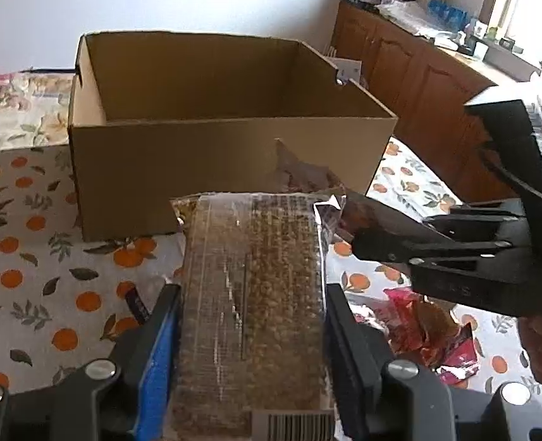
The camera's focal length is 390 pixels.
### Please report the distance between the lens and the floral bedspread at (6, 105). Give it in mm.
886 millimeters

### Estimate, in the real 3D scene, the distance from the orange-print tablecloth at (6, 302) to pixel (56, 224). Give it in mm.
98 millimeters

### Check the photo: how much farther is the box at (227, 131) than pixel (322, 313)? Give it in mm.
187 millimeters

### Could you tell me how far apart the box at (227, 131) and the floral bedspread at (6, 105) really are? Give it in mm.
964 millimeters

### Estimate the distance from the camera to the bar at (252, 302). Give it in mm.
112 millimeters

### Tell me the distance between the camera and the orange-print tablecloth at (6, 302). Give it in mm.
258 millimeters

